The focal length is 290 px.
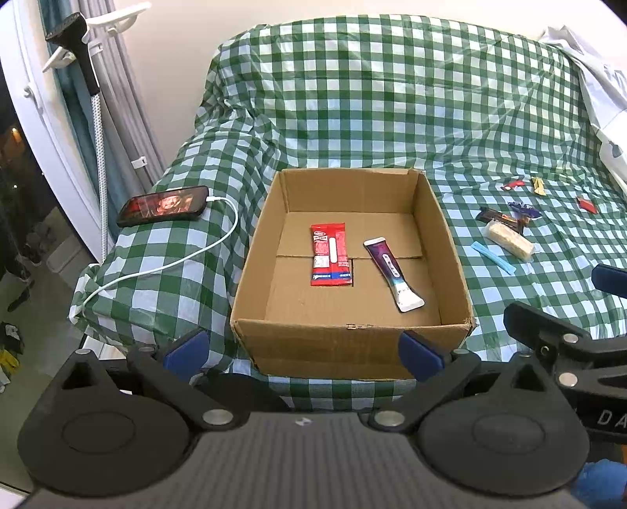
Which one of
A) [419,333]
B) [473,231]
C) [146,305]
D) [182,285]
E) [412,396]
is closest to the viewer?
[412,396]

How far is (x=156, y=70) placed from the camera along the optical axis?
30.26 inches

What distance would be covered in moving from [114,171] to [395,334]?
882 mm

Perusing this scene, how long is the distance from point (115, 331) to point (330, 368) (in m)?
0.284

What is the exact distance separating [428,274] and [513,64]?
74.9cm

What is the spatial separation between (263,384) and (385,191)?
403 millimetres

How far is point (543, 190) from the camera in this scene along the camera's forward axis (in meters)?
0.571

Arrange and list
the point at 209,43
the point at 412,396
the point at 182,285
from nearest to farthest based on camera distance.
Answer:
the point at 412,396, the point at 182,285, the point at 209,43

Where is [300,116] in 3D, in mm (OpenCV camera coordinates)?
(-12, -388, 714)

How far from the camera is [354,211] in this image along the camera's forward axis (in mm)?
576

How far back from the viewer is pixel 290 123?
720mm

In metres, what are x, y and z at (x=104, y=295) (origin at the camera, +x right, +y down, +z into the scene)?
(-0.247, 0.042, 0.296)

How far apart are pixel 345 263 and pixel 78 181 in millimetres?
992

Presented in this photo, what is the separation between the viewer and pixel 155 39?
26.69 inches

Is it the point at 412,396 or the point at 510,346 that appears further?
the point at 510,346

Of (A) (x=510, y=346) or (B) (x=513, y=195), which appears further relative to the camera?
(B) (x=513, y=195)

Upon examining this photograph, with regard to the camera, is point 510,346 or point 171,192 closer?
point 510,346

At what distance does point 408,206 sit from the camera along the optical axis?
548 millimetres

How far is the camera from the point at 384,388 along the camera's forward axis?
1.213 ft

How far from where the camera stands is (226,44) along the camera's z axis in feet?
2.054

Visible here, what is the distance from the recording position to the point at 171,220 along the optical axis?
40.6cm

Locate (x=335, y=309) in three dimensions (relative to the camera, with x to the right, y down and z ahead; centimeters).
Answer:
(4.5, 7.1, 42.7)

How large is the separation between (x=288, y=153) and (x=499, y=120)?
24.98 inches
